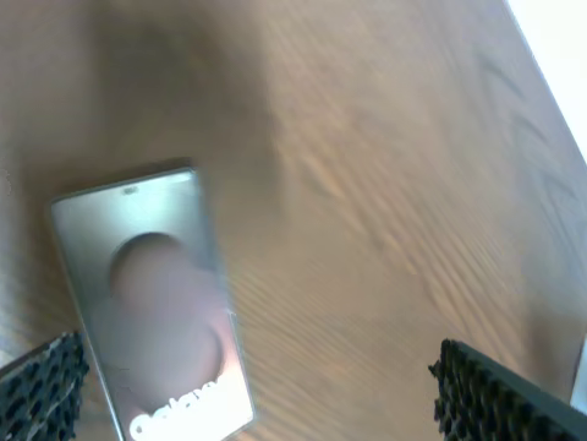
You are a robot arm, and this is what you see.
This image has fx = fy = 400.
Which sits in front relative to the camera, the point at (x=111, y=365) or the point at (x=528, y=27)?

Going with the point at (x=111, y=365).

please estimate depth for the point at (x=80, y=159)

The camera is 19.5 centimetres from the point at (x=80, y=159).

Could you estimate how far the point at (x=235, y=270) is from the camera?

Roughly 25.1 centimetres.

Less than 20 centimetres from the camera: is that where the point at (x=459, y=139) is? (Y/N)

N

Depth reading at the point at (x=477, y=53)?

It's 42.6 centimetres away.

Estimate, in the real 3D scene, the distance from the point at (x=528, y=27) to the point at (x=477, y=53).

That's roughly 11.6 centimetres.

